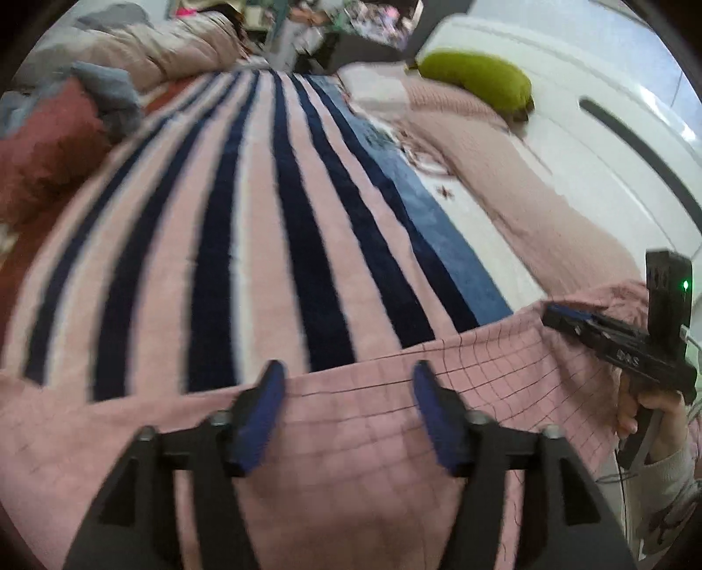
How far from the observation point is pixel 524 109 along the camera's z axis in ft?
1.768

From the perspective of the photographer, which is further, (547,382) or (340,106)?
(340,106)

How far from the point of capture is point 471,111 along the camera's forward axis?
0.551 metres

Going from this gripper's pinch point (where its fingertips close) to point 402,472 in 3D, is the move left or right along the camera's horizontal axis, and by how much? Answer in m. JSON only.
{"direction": "right", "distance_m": 0.029}

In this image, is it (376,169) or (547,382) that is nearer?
(547,382)

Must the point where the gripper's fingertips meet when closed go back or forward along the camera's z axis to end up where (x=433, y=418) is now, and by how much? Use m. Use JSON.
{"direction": "back", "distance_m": 0.042}

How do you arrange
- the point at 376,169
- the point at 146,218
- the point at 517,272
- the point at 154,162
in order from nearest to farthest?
the point at 146,218, the point at 154,162, the point at 517,272, the point at 376,169

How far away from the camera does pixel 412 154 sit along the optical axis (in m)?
0.463

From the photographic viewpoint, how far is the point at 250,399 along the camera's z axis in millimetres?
86

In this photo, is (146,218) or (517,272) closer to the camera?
(146,218)

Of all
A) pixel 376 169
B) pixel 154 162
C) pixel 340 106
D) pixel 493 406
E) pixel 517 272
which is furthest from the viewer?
pixel 340 106

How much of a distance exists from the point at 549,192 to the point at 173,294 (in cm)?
63.8

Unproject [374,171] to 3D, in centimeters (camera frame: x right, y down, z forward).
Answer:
(3.6, -17.9, 35.9)

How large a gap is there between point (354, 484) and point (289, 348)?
0.087 m

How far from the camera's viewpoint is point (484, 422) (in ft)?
0.234

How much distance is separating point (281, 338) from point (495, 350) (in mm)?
161

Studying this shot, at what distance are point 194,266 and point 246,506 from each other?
0.513 feet

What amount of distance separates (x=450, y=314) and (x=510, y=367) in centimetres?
7.1

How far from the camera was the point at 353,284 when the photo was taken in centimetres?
20.7

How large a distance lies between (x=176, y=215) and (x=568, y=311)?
1.205ft

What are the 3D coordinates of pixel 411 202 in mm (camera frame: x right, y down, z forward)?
(82, -122, 331)

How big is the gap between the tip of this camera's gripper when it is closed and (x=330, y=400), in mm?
28

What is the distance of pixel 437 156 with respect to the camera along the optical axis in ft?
1.581

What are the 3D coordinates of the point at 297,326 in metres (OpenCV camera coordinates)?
(-0.033, 0.020, 0.169)

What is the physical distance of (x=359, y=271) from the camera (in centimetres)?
21.8

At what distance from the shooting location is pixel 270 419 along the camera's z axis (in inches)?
3.54

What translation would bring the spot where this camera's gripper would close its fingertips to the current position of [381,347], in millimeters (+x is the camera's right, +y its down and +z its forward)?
(22, 1, 49)
